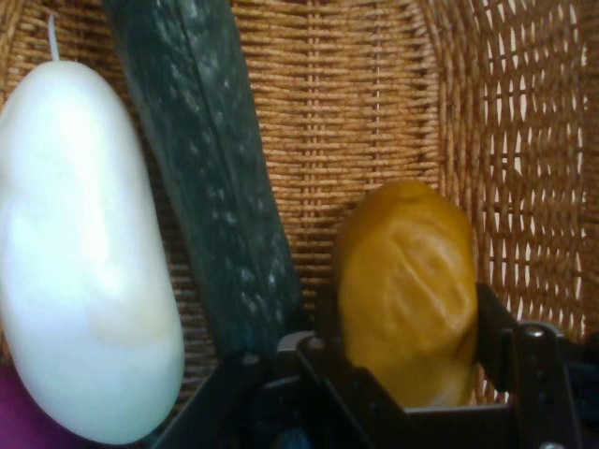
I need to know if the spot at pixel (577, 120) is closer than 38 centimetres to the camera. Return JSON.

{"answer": true}

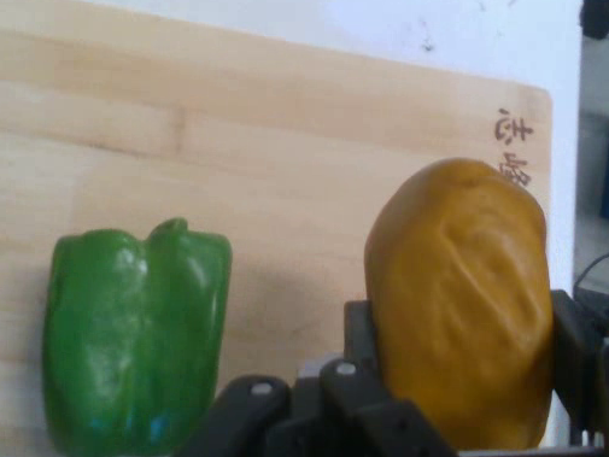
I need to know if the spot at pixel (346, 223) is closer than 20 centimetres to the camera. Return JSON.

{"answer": false}

